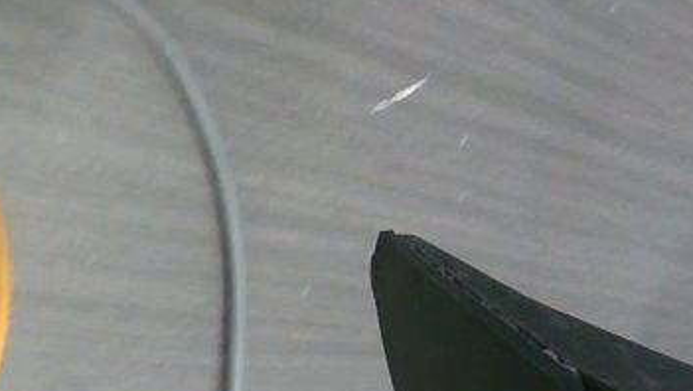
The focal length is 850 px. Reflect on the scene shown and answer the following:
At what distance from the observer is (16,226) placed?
24.2cm

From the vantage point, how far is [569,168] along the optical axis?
0.399 metres

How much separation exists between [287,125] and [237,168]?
23mm

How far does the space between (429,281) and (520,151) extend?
0.256 meters

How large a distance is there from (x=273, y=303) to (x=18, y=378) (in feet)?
0.321

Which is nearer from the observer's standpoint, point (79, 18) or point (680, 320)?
point (79, 18)

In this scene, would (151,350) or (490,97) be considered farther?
(490,97)

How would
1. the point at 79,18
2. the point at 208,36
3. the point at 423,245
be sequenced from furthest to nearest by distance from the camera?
the point at 208,36
the point at 79,18
the point at 423,245

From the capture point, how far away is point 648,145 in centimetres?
43.0

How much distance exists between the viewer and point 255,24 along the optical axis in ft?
0.884

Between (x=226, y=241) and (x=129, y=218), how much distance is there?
4.0 centimetres

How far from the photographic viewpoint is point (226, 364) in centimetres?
31.7

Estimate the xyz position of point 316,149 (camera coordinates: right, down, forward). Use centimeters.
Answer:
(-1.1, -1.6, 30.5)

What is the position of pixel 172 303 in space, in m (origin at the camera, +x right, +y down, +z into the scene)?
(-0.060, 0.037, 0.290)

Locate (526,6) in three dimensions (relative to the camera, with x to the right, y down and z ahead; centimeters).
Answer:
(6.6, -7.3, 34.4)

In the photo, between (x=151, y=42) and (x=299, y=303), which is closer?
(x=151, y=42)

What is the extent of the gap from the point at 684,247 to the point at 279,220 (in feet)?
0.860

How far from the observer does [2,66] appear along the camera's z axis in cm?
22.1

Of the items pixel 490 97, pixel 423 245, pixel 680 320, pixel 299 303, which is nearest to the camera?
pixel 423 245

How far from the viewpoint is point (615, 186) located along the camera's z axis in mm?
427

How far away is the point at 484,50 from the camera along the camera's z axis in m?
0.339

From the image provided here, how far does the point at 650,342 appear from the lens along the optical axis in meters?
0.502

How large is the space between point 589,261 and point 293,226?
181 mm
